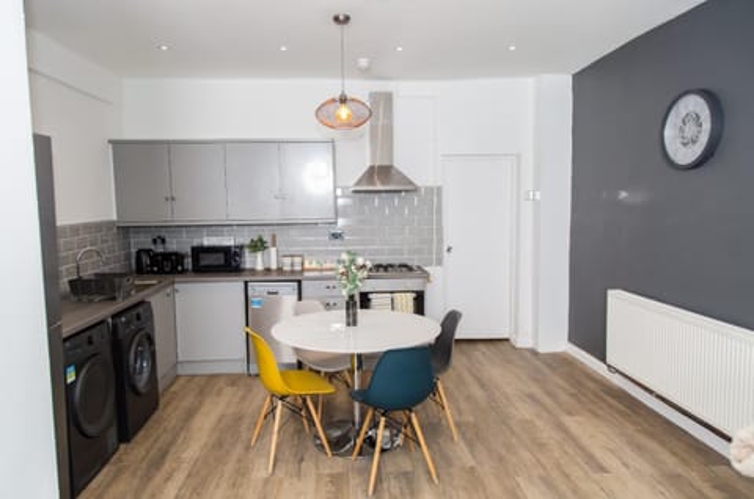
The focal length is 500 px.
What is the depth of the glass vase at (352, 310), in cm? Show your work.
Edges: (351, 293), (351, 326)
Physical span ≈ 22.7 cm
Span in the image = 326 - 293 = 33 px
Depth = focal length × physical span / span in the image = 500 × 22.7 / 33 = 343.9 cm
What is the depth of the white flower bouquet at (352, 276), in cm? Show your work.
Edges: (346, 251), (346, 296)
Physical span ≈ 30.6 cm
Span in the image = 296 - 251 = 45 px
Depth = focal length × physical span / span in the image = 500 × 30.6 / 45 = 340.0 cm
